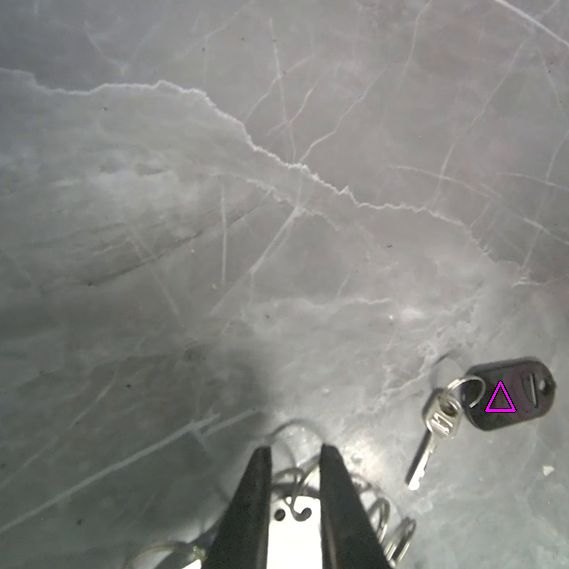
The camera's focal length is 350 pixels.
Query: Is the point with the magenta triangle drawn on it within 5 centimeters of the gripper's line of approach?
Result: nope
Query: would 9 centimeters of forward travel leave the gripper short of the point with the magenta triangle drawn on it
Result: nope
